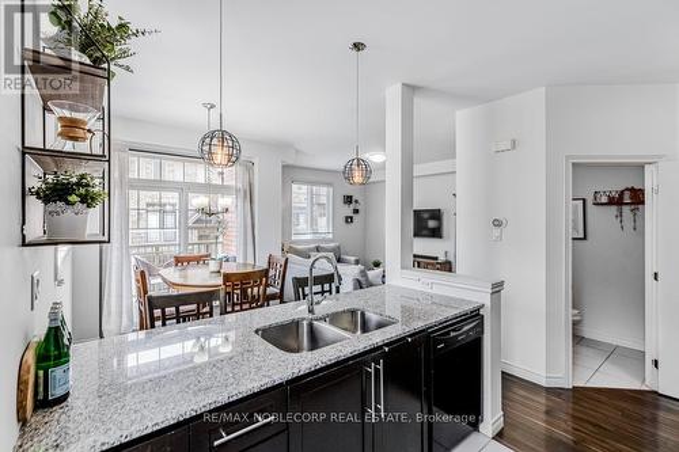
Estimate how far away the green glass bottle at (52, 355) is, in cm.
103.8
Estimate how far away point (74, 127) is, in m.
1.064
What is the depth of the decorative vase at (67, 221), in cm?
103.2
